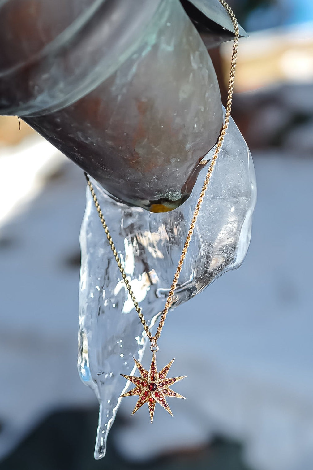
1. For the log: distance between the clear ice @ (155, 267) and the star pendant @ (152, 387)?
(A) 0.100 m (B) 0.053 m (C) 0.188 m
B
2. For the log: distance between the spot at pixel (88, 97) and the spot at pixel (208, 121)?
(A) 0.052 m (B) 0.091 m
A
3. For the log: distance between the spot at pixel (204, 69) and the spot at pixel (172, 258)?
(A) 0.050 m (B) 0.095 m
B
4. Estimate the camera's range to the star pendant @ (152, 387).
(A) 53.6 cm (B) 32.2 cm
B
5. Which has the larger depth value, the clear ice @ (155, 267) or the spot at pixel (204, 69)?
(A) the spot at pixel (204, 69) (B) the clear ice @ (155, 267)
B
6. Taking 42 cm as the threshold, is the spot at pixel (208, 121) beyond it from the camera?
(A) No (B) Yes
A
